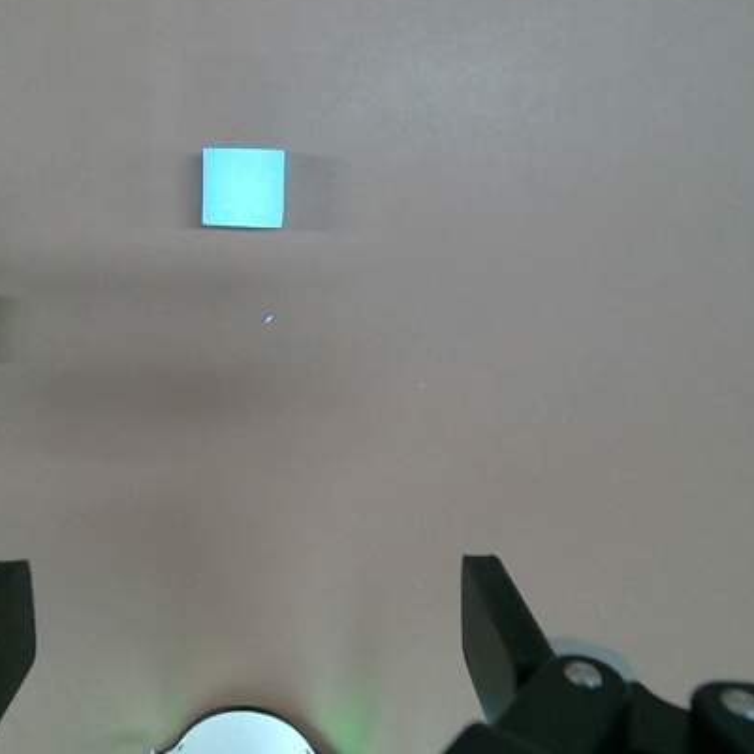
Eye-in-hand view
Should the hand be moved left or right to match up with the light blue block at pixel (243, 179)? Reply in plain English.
To grasp the light blue block at pixel (243, 179), the jaws have to slide left.
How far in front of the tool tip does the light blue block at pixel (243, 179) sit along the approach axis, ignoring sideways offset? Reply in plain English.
The approach-axis offset between the TCP and the light blue block at pixel (243, 179) is 0.402 m.
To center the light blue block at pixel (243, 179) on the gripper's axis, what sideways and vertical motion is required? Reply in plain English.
To line the gripper up with the light blue block at pixel (243, 179) in its own frame, it should move 0.025 m left and 0.109 m up.
